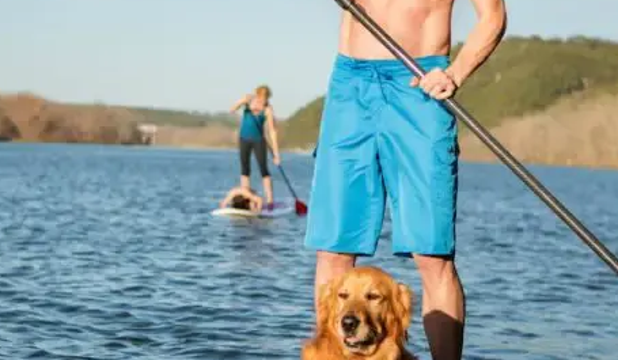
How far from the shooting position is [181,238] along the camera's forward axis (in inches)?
889

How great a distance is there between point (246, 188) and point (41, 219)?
14.6 feet

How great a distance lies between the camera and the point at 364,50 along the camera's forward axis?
6705mm

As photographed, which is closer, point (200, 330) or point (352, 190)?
point (352, 190)

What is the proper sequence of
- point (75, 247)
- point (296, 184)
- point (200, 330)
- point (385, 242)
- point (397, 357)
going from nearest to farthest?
1. point (397, 357)
2. point (200, 330)
3. point (75, 247)
4. point (385, 242)
5. point (296, 184)

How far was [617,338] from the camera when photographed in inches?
472

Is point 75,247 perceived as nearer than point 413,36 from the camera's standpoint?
No

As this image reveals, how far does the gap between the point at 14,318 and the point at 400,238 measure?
5.98 m

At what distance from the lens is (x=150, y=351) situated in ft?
33.1

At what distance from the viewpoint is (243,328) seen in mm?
11675

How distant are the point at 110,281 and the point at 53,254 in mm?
3567

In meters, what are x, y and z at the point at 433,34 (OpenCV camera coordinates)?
(0.65, -0.75, 6.66)

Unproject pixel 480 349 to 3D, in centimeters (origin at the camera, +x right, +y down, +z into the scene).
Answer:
(150, 149, 1113)

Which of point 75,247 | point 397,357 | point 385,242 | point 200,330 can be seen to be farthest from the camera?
point 385,242

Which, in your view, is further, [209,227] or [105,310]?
[209,227]

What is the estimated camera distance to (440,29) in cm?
667

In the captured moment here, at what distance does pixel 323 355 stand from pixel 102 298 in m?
7.84

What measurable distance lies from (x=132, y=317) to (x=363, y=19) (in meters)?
6.22

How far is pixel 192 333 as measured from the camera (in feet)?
36.6

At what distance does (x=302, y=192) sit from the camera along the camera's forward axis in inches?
2184

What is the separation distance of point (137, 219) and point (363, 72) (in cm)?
2219

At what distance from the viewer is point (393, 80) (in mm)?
6573

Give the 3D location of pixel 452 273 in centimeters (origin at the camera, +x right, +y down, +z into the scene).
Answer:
(77, 50, 682)
